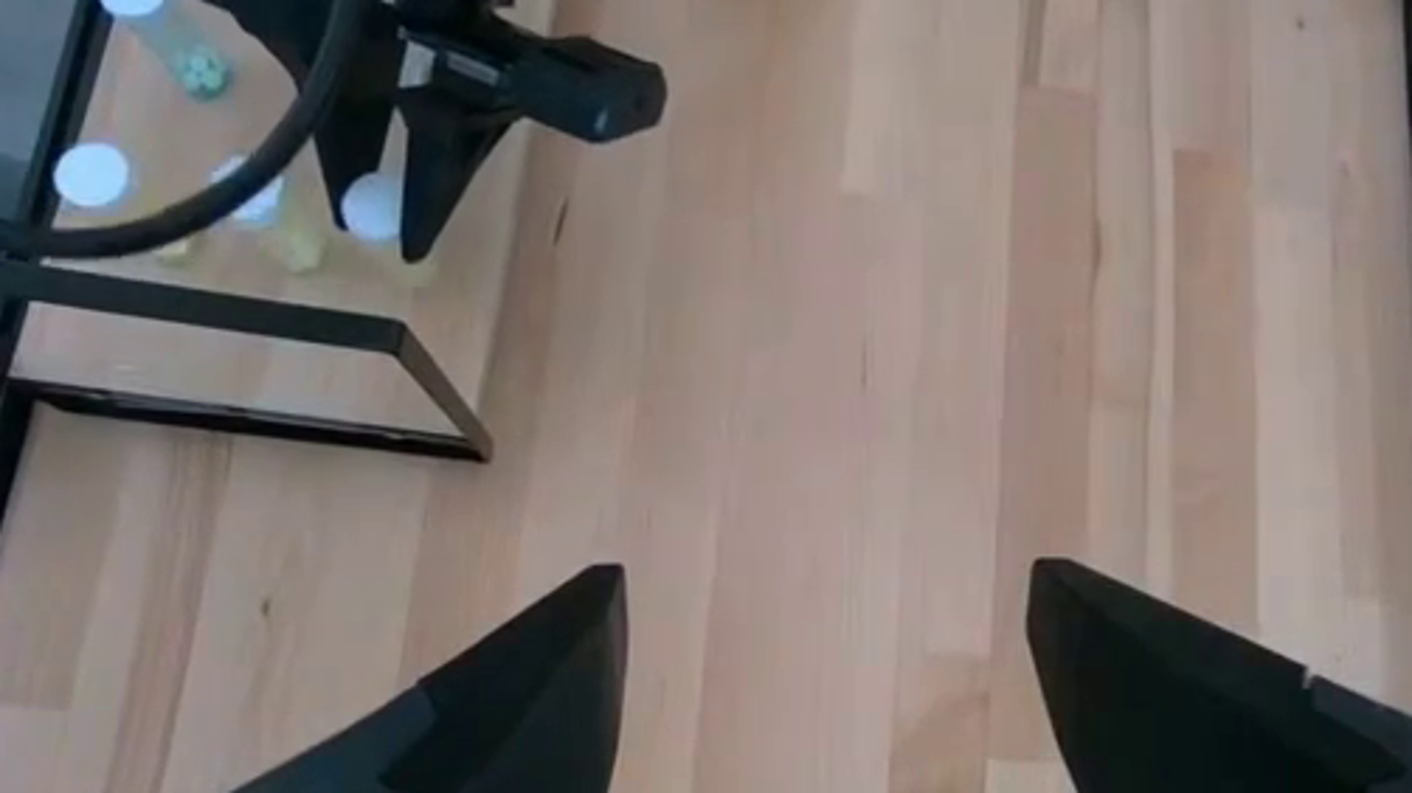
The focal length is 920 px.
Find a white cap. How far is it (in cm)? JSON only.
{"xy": [94, 167], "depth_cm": 34.6}
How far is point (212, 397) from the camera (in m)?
0.395
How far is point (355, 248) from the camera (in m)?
0.415
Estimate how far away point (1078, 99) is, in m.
0.521
